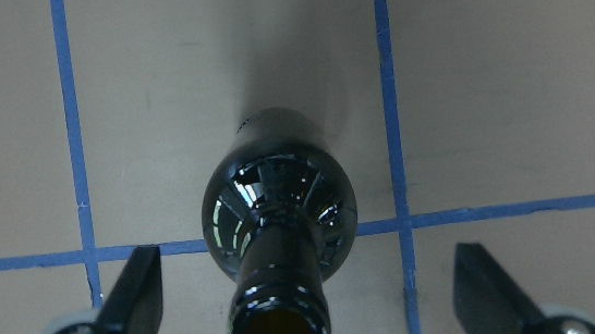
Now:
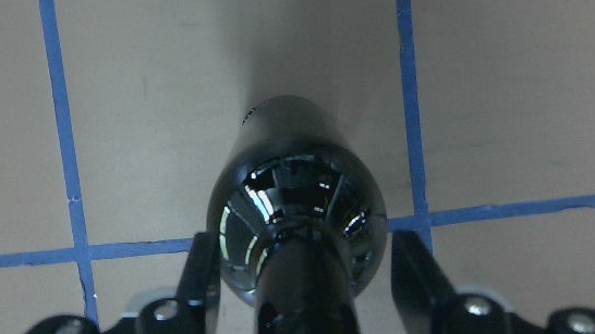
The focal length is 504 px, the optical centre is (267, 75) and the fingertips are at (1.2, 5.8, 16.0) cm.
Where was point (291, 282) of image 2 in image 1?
[268, 258]
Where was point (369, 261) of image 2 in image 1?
[340, 246]
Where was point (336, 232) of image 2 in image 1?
[311, 218]
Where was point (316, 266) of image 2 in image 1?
[291, 244]
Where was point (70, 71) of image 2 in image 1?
[80, 87]
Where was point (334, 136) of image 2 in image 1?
[314, 141]
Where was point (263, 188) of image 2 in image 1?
[249, 183]
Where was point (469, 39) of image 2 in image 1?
[442, 56]
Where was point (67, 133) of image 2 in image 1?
[77, 144]
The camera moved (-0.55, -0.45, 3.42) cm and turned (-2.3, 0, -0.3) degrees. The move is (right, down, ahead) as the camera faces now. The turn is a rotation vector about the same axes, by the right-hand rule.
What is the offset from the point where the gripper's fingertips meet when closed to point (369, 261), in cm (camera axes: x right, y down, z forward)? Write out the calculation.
In image 1: (340, 246)
Lens distortion: small
With the camera's turn undone = (340, 246) rotated by (2.3, 0, 0.3) degrees = (338, 224)
Parallax in y = 224 - 261 = -37 px
Pixels from centre = 224 - 75 = 149 px
Depth = (focal length * move down - pixels from centre * move ahead) / parallax = (504 * (-0.45) - 149 * 3.42) / (-37) = (-226.8 - 509.58) / (-37) = -736.38 / (-37) = 19.9 cm
Right of the camera = (x - centre x) * depth / focal length = (369 - 267) * 19.9 / 504 = 4.0 cm
Down from the camera = (y - centre y) * depth / focal length = (261 - 75) * 19.9 / 504 = 7.3 cm
From the fingertips = (right, down, depth) - fingertips = (4.0, 7.3, 19.9) - (1.2, 5.8, 16.0) = (2.8, 1.5, 3.9) cm
Between the fingers? no
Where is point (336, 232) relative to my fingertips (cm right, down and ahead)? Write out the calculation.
In image 1: (311, 218)
Lens distortion: small
With the camera's turn undone = (311, 218) rotated by (2.3, 0, 0.3) degrees = (310, 197)
Parallax in y = 197 - 232 = -35 px
Pixels from centre = 197 - 75 = 122 px
Depth = (focal length * move down - pixels from centre * move ahead) / parallax = (504 * (-0.45) - 122 * 3.42) / (-35) = (-226.8 - 417.24) / (-35) = -644.04 / (-35) = 18.4 cm
Right of the camera = (x - centre x) * depth / focal length = (336 - 267) * 18.4 / 504 = 2.5 cm
Down from the camera = (y - centre y) * depth / focal length = (232 - 75) * 18.4 / 504 = 5.7 cm
From the fingertips = (right, down, depth) - fingertips = (2.5, 5.7, 18.4) - (1.2, 5.8, 16.0) = (1.3, -0.1, 2.4) cm
Between the fingers? no
